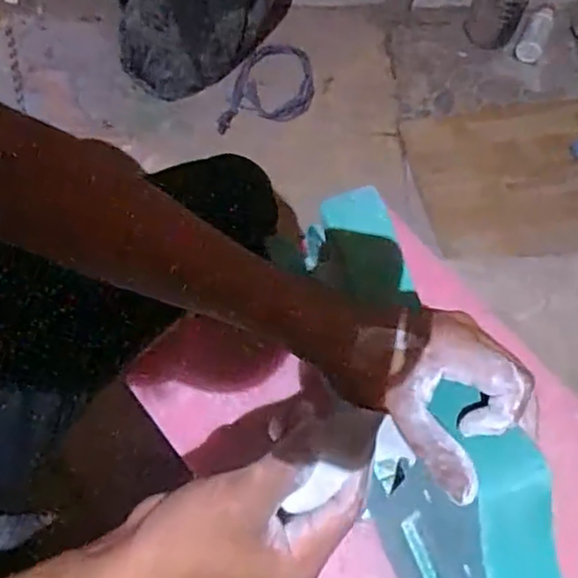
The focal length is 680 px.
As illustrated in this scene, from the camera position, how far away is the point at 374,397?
1.230 feet

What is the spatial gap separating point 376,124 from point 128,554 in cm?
106.4

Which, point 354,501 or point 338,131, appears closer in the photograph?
point 354,501

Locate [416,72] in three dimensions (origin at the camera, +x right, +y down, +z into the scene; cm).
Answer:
(25.0, -42.5, 130.7)

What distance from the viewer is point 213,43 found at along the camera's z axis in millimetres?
1153

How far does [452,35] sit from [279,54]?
13.68 inches

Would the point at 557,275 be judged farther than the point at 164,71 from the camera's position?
No

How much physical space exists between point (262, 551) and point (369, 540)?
12.35 inches

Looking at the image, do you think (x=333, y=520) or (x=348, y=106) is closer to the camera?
(x=333, y=520)

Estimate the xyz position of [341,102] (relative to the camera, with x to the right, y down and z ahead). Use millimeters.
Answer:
(102, -362, 1291)

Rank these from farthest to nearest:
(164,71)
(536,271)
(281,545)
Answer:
(164,71) > (536,271) > (281,545)

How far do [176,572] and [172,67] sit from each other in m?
1.044

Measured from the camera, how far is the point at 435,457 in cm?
35.5

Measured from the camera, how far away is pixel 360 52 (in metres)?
1.317

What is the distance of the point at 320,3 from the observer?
1.329 m

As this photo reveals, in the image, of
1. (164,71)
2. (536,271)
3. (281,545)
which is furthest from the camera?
(164,71)

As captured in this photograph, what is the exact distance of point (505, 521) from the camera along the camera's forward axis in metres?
0.360

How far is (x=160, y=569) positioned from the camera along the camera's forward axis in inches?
13.14

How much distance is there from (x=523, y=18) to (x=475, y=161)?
0.326 metres

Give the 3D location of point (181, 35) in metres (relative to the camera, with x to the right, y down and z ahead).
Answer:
(-0.187, -0.441, 1.145)

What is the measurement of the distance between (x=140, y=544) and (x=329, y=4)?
1218 mm

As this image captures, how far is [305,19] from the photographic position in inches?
52.36

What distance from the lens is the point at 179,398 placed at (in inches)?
25.66
